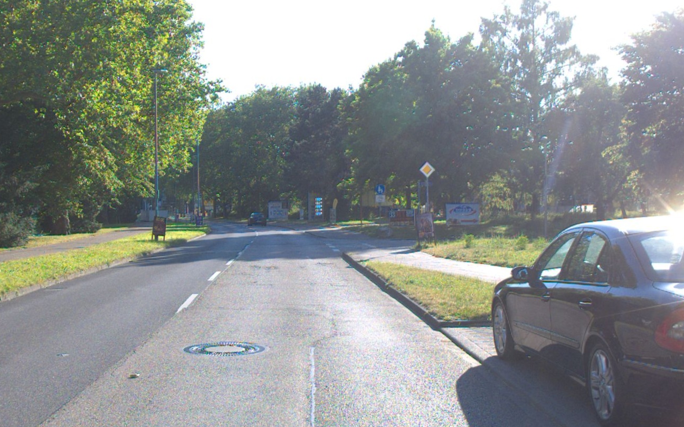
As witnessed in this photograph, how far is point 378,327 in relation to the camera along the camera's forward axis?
11.8 metres

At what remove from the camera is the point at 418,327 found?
11.7 meters

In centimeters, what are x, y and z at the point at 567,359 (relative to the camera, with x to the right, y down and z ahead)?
(221, 136, 850)

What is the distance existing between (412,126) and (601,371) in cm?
4747

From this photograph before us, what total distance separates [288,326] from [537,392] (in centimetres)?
502

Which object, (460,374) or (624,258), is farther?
(460,374)

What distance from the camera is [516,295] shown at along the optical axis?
8.55m

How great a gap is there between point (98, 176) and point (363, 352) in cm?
3773

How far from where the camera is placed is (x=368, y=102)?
57.1 metres

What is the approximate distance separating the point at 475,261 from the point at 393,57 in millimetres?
36934

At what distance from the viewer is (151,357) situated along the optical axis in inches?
356

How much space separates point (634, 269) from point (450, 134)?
48.3 meters

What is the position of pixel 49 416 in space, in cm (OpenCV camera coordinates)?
(-220, 146, 632)

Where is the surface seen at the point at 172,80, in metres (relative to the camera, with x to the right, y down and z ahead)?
(-10.56, -7.89, 52.65)

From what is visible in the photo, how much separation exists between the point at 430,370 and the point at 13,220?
100.0 ft

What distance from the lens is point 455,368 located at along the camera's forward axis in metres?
8.71

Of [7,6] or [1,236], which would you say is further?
[1,236]

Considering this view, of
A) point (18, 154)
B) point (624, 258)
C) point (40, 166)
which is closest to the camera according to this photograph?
point (624, 258)

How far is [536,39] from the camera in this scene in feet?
242

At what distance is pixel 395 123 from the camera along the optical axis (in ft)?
182

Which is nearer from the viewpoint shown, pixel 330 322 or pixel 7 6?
pixel 330 322

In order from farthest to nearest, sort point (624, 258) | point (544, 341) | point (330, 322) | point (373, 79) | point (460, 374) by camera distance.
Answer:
point (373, 79), point (330, 322), point (544, 341), point (460, 374), point (624, 258)

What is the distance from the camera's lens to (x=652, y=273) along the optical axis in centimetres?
598
